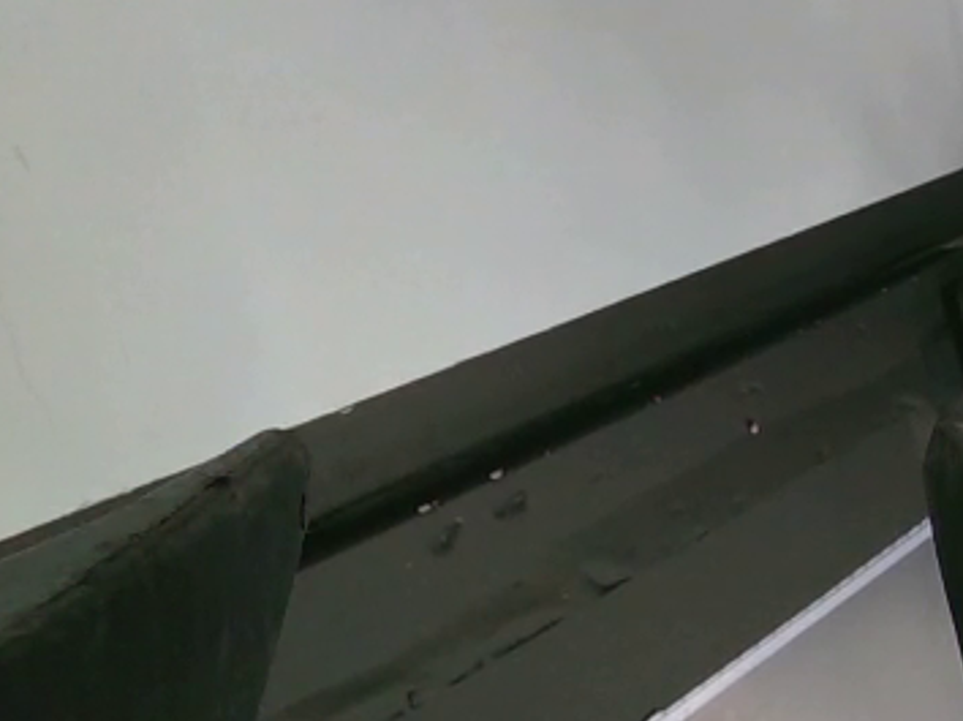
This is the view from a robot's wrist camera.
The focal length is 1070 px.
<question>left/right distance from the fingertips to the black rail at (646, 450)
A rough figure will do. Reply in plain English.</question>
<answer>Roughly 0.01m right for the black rail at (646, 450).</answer>
